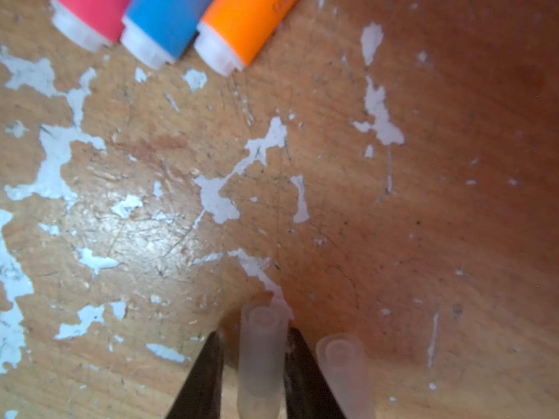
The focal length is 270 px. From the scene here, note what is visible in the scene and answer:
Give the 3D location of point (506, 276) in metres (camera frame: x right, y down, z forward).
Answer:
(0.074, 0.020, 0.098)

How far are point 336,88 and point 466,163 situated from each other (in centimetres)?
4.6

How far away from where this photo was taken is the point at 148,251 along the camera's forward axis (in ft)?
0.290

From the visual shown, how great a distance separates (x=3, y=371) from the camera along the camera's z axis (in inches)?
3.85

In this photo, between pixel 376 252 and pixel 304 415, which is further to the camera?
pixel 376 252

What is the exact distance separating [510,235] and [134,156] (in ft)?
0.400

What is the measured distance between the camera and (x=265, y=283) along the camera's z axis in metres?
0.094

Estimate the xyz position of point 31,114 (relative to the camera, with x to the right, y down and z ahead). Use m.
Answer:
(-0.077, -0.028, 0.074)

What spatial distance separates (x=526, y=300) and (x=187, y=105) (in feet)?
0.414

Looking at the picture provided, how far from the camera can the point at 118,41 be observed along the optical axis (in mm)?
71

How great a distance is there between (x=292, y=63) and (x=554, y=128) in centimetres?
7.9

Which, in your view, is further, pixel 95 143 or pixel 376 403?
pixel 376 403

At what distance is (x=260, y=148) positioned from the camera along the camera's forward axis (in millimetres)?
82

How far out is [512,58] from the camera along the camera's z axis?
80mm

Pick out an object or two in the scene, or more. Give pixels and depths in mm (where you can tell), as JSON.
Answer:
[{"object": "clear cap", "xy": [258, 367]}, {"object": "table", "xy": [502, 166], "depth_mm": 88}]

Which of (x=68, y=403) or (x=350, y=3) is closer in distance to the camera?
(x=350, y=3)

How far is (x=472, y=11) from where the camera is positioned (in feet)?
0.249

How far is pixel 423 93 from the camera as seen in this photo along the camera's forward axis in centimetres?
8.1
